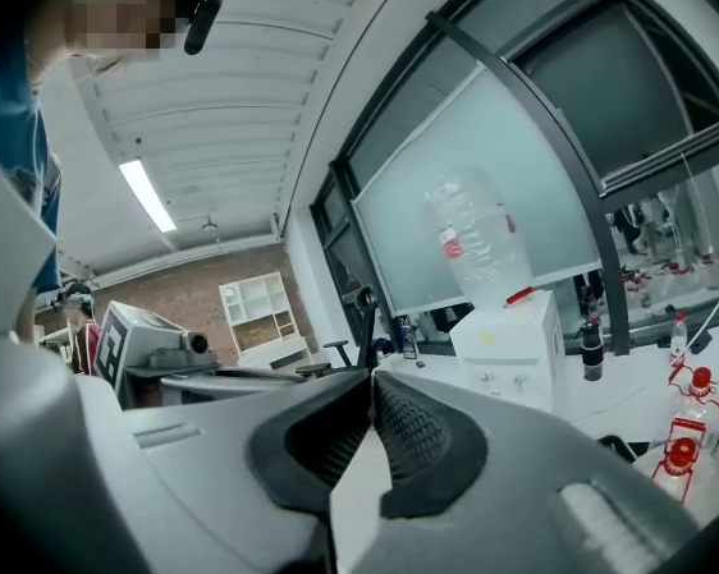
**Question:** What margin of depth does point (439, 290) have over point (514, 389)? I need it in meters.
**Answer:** 0.91 metres.

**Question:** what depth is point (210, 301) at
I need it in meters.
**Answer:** The camera is 2.79 metres from point (210, 301).

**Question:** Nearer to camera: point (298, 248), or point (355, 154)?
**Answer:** Point (355, 154) is nearer.

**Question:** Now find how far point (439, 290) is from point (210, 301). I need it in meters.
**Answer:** Around 3.39 metres.

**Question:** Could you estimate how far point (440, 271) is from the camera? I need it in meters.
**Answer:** It's 1.29 metres away.

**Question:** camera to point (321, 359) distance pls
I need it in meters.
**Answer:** Roughly 3.14 metres.

